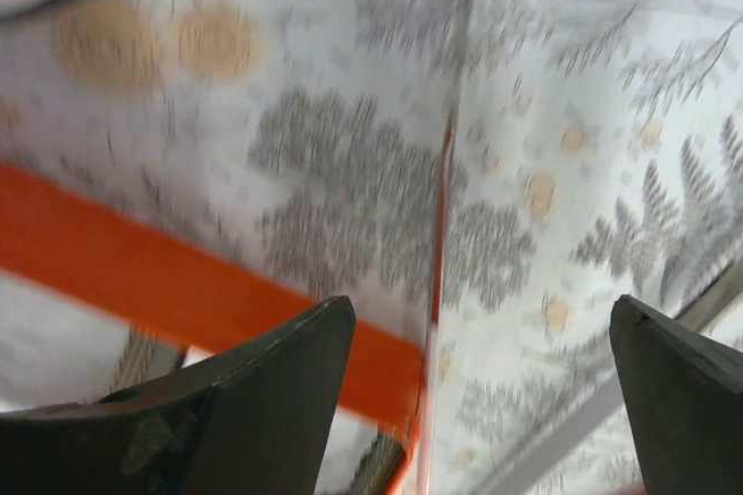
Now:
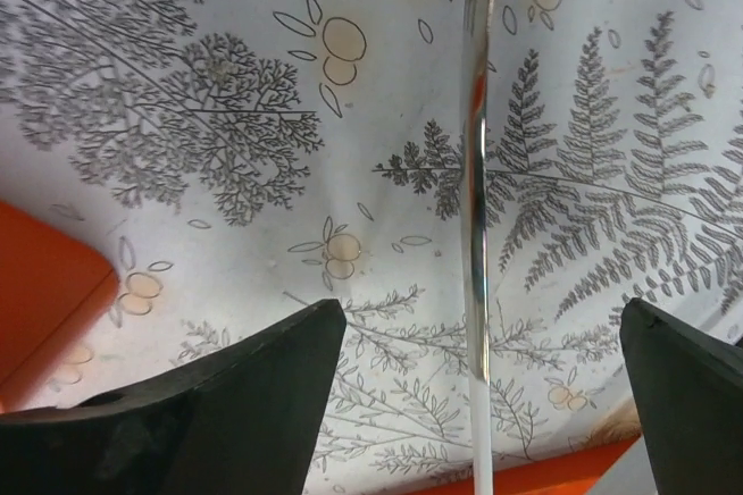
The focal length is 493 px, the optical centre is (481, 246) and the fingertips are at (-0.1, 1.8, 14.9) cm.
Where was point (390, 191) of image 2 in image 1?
[578, 270]
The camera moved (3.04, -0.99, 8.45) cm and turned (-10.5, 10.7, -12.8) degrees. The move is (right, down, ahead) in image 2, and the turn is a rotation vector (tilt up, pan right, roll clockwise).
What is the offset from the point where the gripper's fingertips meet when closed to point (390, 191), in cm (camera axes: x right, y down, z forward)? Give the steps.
Same point in image 1: (578, 270)
Lens distortion: small
With the camera's turn undone = (578, 270) rotated by (10.5, -10.7, 12.8) degrees = (488, 191)
Parallax in x = 488 − 390 = 98 px
Pixels from centre = 488 − 481 = 7 px
Depth = (focal length × move right − pixels from centre × move ahead) / parallax = (493 × 3.04 − 7 × 8.45) / 98 = (1498.72 − 59.15) / 98 = 1439.57 / 98 = 14.7 cm
Right of the camera = (x − centre x) × depth / focal length = (390 − 481) × 14.7 / 493 = -2.7 cm
Down from the camera = (y − centre y) × depth / focal length = (191 − 246) × 14.7 / 493 = -1.6 cm
Offset = (right, down, depth) − fingertips = (-2.7, -1.6, 14.7) − (-0.1, 1.8, 14.9) = (-2.6, -3.4, -0.2) cm
Between the fingers? no
